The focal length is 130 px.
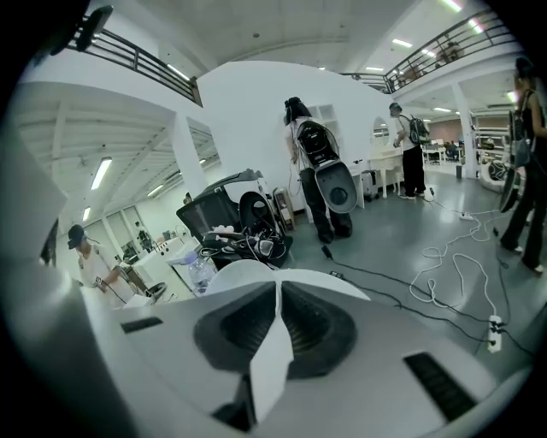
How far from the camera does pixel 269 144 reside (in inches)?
82.86

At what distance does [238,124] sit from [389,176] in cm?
298.5

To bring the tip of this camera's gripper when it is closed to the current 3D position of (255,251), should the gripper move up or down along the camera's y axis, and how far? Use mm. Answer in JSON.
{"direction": "down", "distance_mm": 141}

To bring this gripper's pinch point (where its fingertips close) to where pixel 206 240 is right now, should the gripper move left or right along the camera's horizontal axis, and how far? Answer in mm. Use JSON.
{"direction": "left", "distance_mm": 391}

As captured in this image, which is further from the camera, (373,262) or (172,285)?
(172,285)

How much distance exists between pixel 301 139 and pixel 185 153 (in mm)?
1537

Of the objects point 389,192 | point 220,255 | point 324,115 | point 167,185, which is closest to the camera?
point 220,255

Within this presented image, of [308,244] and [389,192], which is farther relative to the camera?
[389,192]

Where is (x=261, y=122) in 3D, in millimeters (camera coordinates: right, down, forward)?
(-319, -1685, 1978)

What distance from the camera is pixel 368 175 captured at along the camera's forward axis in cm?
189.2

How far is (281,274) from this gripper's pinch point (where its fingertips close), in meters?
0.30

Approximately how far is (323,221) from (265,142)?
1716 mm

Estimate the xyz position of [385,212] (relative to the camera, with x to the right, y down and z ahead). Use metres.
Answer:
(1.566, -0.069, 1.584)

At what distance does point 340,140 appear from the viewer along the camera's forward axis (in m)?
1.95

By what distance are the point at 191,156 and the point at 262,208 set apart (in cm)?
138.5

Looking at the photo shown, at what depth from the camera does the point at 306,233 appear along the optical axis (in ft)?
5.96

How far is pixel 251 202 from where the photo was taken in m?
1.03

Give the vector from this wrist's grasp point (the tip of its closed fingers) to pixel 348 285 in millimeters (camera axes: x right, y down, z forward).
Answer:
(176, 113, 163)

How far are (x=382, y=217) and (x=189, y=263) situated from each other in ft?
6.79

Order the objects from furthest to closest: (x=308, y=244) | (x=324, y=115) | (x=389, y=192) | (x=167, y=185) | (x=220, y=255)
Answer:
(x=167, y=185) > (x=389, y=192) > (x=324, y=115) > (x=308, y=244) > (x=220, y=255)

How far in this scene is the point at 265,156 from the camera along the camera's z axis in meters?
2.19

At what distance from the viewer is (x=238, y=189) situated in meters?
1.15

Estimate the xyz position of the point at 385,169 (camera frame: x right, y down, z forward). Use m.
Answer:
(1.865, -0.836, 1.807)

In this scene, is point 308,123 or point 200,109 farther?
point 200,109

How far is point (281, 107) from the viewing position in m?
1.85

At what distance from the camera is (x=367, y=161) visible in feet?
6.89

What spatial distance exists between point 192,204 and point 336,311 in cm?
106.9
